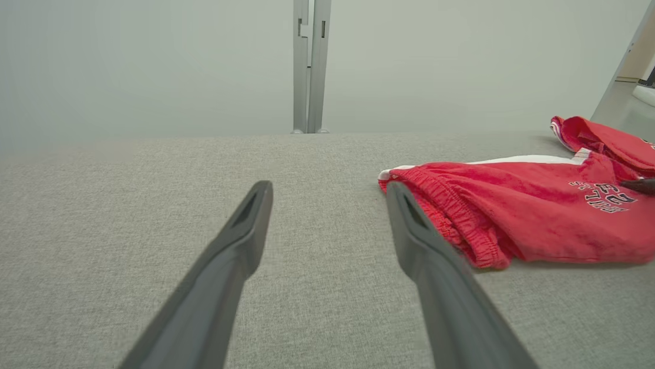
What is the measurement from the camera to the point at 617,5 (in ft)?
2.45

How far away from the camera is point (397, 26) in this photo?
66.8cm

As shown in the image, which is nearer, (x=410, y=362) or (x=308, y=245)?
(x=410, y=362)

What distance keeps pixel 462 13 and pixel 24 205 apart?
870mm

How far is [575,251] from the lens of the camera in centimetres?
24.0

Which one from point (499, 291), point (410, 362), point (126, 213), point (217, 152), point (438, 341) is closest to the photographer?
point (438, 341)

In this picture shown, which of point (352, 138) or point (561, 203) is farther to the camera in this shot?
point (352, 138)

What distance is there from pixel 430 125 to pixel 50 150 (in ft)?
2.75

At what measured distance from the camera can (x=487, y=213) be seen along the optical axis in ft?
0.79

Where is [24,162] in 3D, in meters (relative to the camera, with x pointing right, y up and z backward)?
(-0.380, 0.028, -0.334)

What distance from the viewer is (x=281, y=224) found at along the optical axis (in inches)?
10.27

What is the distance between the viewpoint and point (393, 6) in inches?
25.26

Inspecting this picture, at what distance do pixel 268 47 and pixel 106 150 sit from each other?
414mm

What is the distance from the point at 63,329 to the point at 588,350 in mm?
350

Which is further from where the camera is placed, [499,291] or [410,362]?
[499,291]

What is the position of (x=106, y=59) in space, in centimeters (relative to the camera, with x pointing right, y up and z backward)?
(-47.3, 26.7, -57.8)

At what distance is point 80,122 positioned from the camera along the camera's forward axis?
0.64 metres

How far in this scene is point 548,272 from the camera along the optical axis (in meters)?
0.24

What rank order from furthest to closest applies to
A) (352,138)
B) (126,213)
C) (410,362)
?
(352,138)
(126,213)
(410,362)

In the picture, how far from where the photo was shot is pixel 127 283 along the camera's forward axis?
202mm

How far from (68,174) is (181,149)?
12.5cm

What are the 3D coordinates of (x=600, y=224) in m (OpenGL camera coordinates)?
(0.237, -0.035, -0.247)

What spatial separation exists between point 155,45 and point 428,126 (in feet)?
2.38
